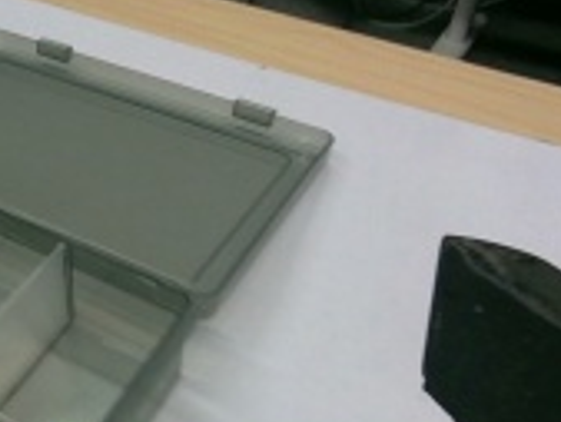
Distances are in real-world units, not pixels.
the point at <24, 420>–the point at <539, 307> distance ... 18.8 cm
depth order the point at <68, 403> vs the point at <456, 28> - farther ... The point at <456, 28>
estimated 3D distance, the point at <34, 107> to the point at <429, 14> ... 152.1 cm
